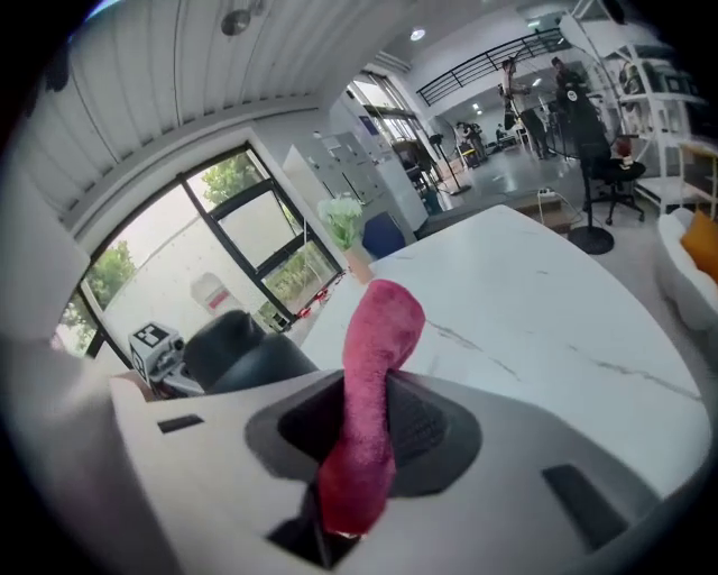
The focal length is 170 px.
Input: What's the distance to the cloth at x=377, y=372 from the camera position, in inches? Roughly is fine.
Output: It's 4 in away.
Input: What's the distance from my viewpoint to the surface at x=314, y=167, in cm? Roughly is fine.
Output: That's 141 cm.
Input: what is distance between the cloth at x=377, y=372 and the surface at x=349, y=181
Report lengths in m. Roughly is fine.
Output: Around 1.97 m, point to point.
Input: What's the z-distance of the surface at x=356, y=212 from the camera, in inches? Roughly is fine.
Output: The surface at x=356, y=212 sits about 19 in away.
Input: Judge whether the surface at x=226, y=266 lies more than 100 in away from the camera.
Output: No.
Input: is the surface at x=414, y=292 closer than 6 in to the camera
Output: No.
